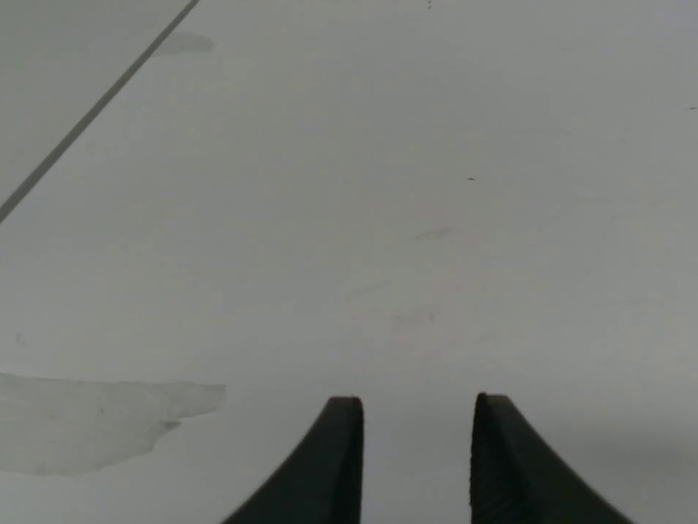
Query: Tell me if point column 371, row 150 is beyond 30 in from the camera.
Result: no
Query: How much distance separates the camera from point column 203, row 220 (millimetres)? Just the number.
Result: 372
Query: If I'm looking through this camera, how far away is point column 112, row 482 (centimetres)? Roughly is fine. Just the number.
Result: 26
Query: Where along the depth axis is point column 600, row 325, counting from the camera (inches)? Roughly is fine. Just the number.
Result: 11
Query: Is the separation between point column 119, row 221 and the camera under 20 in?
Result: yes
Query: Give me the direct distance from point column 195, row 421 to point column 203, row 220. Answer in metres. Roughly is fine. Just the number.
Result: 0.13
